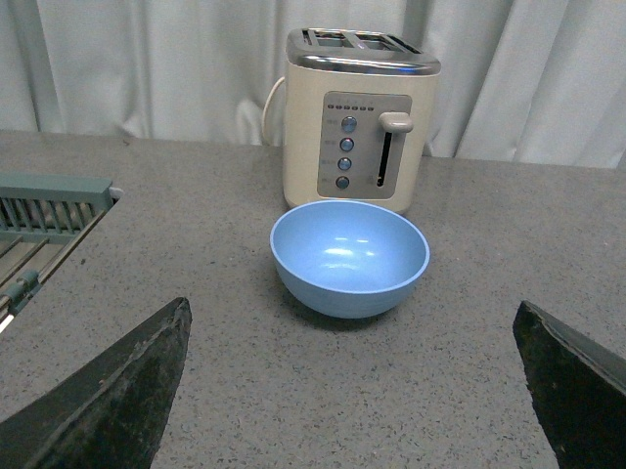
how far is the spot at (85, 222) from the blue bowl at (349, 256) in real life Straight line: 383 mm.
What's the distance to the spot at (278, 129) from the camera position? It's roughly 677 mm from the lens.
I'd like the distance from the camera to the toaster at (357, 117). About 389 mm.
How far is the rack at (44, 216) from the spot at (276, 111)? Looks like 385 mm.
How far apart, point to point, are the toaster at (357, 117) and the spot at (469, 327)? Around 225 mm.
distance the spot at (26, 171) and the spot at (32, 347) Looks like 376 mm.
